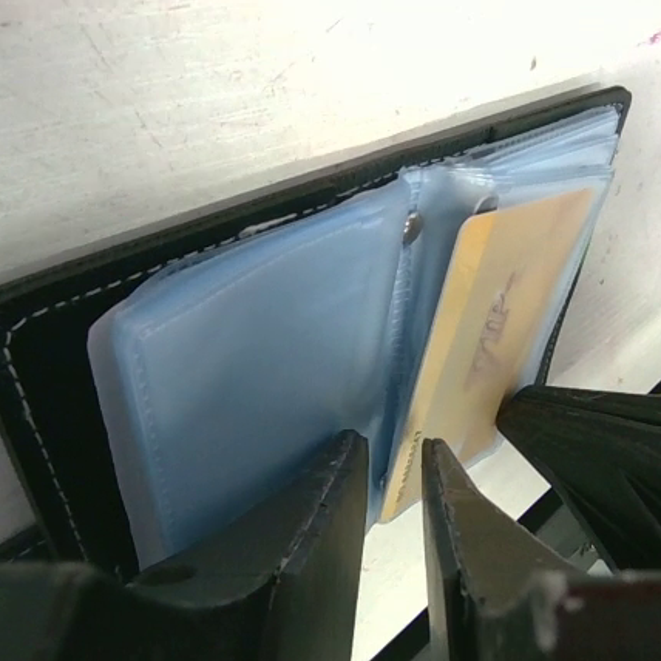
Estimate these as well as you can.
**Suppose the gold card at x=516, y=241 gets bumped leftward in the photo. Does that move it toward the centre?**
Yes

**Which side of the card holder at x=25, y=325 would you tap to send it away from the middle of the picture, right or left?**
Right

